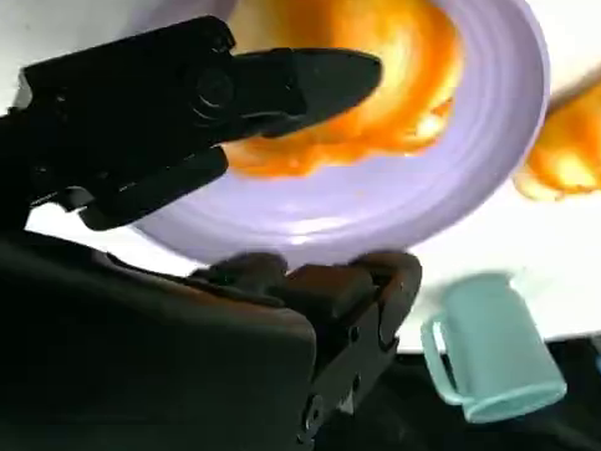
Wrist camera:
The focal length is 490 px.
Checking: how far is the point at [299, 26] from my camera right now (cm)? approx. 15.0 centimeters
Looking at this photo, is the point at [1, 25] or the point at [387, 214] farther from where the picture was taken? the point at [387, 214]
In terms of distance to the camera, which is greater: the point at [26, 50] or the point at [528, 321]? the point at [528, 321]
which is deeper the point at [493, 365] or the point at [275, 26] the point at [493, 365]
What is the true 3D distance from the point at [299, 26] to the point at [387, 214] (cm)? approx. 14.7 centimeters
Give me the direct distance from the point at [1, 25] to the point at [528, 321]. Measure in cm. approx. 37.0 centimeters
Give the 3D distance separating the point at [493, 365] and the point at [275, 26]. Measure in cm. approx. 29.0 centimeters
